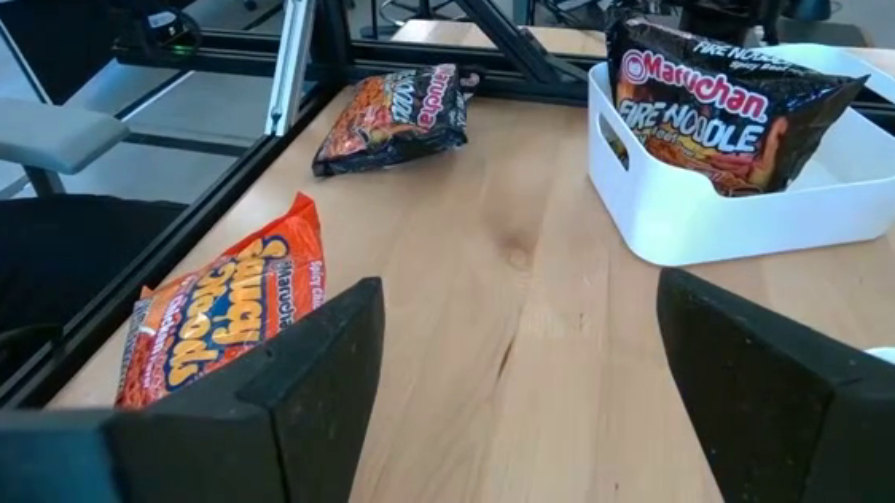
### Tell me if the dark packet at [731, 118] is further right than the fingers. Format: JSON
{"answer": true}

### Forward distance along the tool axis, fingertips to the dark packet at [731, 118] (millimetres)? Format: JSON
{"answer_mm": 193}

